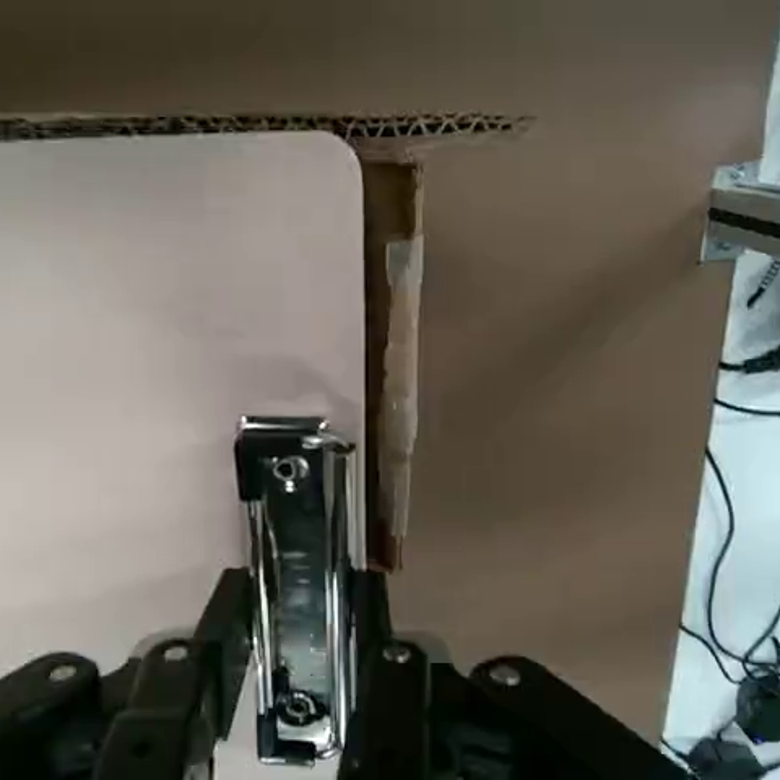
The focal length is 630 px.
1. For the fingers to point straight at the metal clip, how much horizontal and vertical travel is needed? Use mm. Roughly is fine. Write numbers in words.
Three millimetres left, then thirty-three millimetres up
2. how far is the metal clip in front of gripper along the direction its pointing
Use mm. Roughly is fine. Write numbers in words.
Seven millimetres
